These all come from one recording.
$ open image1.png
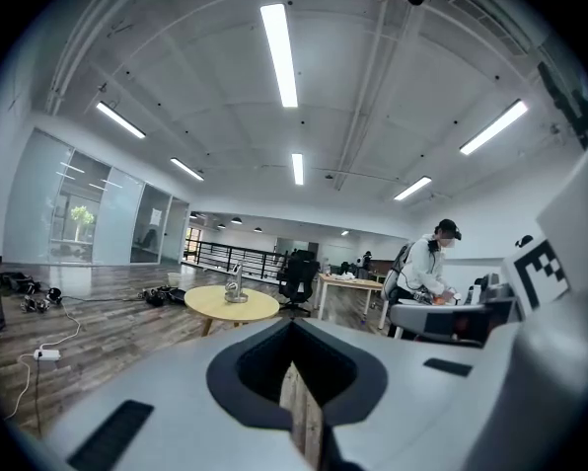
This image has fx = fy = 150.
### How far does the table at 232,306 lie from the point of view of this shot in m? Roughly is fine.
0.8 meters

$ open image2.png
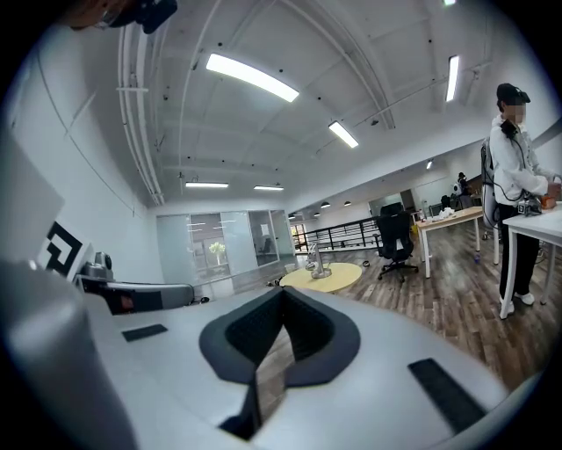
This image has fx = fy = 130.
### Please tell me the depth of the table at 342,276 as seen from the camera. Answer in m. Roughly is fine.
0.8 meters

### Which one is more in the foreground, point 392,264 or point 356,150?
point 392,264

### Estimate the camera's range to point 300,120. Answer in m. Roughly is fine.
2.9 meters

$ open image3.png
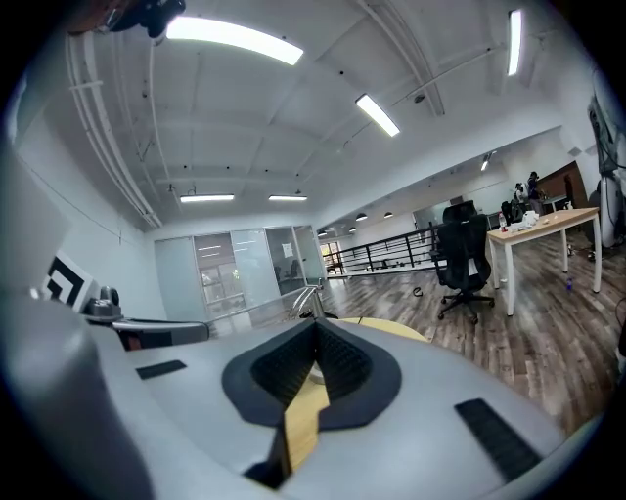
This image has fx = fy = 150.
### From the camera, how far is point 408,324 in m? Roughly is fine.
1.4 meters

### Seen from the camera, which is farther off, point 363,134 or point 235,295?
point 235,295

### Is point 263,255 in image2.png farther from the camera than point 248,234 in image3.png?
yes

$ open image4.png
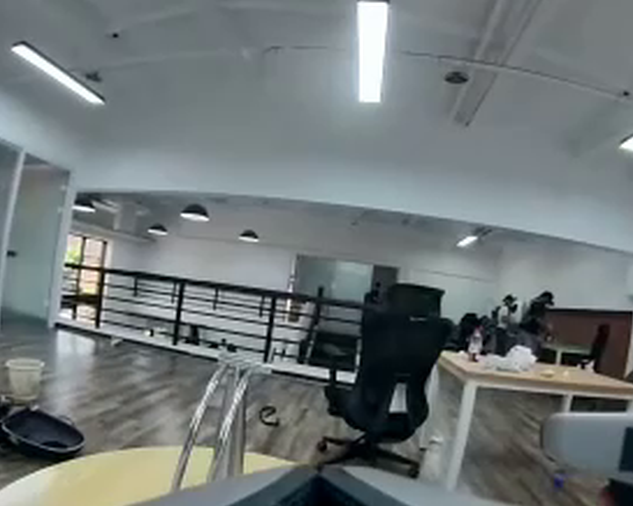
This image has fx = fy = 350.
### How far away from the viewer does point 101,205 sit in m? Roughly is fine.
5.3 meters

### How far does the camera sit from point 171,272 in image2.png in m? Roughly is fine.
3.3 meters

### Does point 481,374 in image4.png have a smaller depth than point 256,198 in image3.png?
yes

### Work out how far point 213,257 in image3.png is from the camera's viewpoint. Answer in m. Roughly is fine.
3.8 meters

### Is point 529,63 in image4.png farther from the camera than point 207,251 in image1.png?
no

